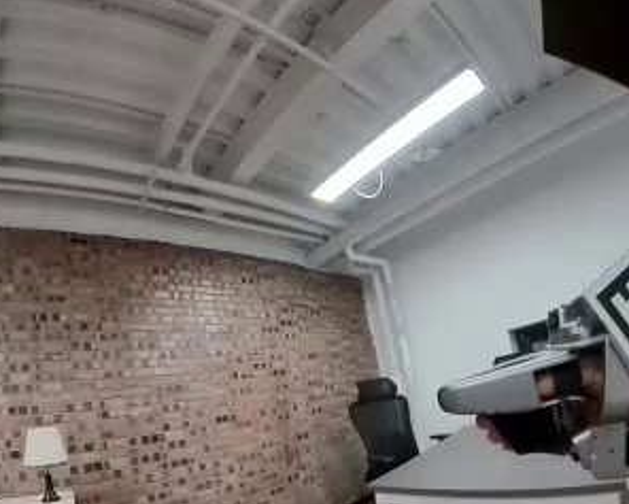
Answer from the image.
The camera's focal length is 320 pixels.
Report the depth value at the spot at (496, 164). In feet, please. Roughly is fine. -> about 8 ft
What is the distance between the camera and the spot at (190, 324)? In feet, please. Roughly is fine. -> about 7 ft
Can you tell me which is farther away, the spot at (360, 334) or the spot at (11, 313)? -> the spot at (360, 334)
Check whether the distance from the camera to the spot at (330, 103) is below 10 ft. -> yes
What's the distance between the spot at (496, 164) and the spot at (360, 334)? In feet, please. Roughly is fine. -> about 6 ft
Can you tell how far the spot at (506, 224) is from the camera? In feet, please. Roughly is fine. -> about 9 ft
Let me know whether the spot at (298, 109) is farther from the camera than 3 ft. -> yes
